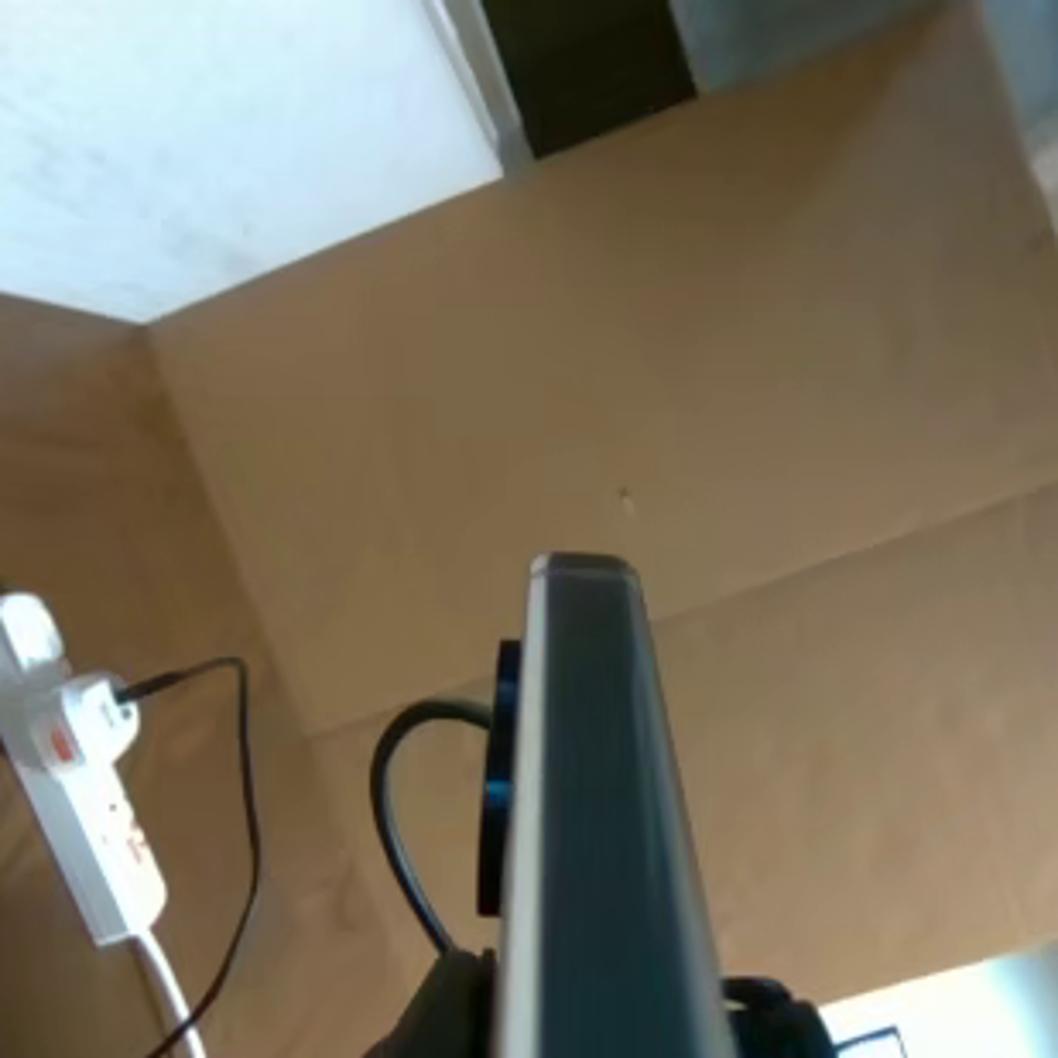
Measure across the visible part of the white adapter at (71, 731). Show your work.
True span ~ 20.3 cm
Endpoints: (9, 598), (156, 915)
Span in pixels = sqrt((156 - 9)**2 + (915 - 598)**2) = 349 px
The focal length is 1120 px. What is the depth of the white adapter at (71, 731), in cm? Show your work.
Distance = focal length * true span / span in pixels = 1120 * 20.3 / 349 = 65.1 cm
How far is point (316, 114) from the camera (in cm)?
66.1
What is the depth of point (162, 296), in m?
0.938
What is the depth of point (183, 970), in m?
0.709
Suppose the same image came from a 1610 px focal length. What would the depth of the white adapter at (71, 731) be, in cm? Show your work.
Distance = focal length * true span / span in pixels = 1610 * 20.3 / 349 = 93.6 cm
